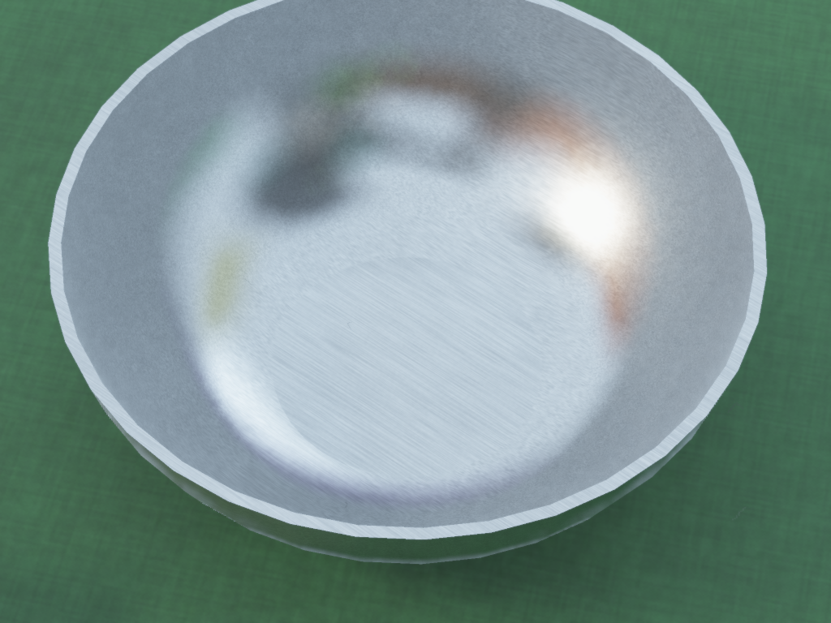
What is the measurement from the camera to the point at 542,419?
0.64 meters

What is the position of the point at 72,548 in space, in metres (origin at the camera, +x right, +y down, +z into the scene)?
(-0.083, 0.058, 0.622)

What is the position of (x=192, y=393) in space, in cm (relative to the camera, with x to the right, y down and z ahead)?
(-5.5, 2.0, 63.5)

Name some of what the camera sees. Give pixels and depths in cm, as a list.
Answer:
- bowl (407, 269): 67.0 cm

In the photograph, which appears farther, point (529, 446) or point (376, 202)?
point (376, 202)

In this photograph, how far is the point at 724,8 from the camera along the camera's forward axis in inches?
28.83

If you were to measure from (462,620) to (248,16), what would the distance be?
0.537 ft

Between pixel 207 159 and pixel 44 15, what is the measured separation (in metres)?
0.10

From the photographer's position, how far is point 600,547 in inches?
24.57

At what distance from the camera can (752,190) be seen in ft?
2.03

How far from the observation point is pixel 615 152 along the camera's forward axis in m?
0.66

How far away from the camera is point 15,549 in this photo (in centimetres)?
62.2

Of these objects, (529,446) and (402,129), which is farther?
(402,129)

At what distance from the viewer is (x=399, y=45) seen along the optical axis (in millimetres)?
669

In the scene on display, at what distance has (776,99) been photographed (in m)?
0.71

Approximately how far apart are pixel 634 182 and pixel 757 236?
55 millimetres

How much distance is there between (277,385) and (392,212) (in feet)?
0.20
